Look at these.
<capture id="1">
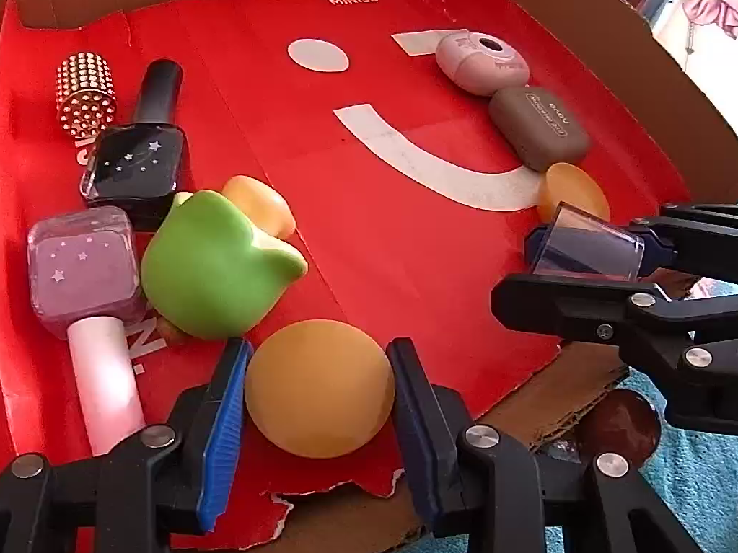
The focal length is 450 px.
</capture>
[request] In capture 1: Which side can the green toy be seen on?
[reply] Left
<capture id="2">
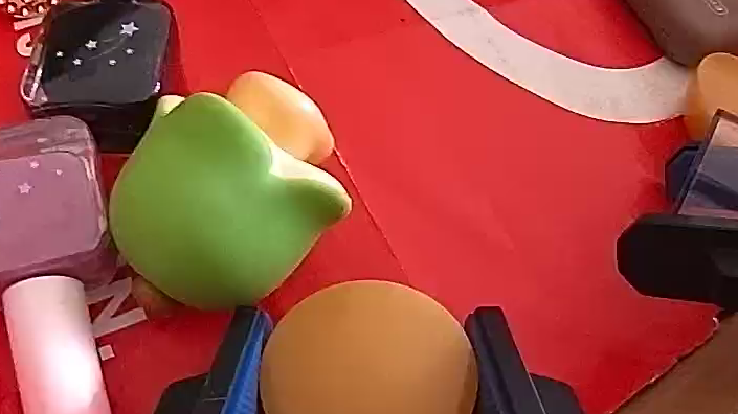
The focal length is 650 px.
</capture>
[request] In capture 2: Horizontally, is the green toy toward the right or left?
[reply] Left
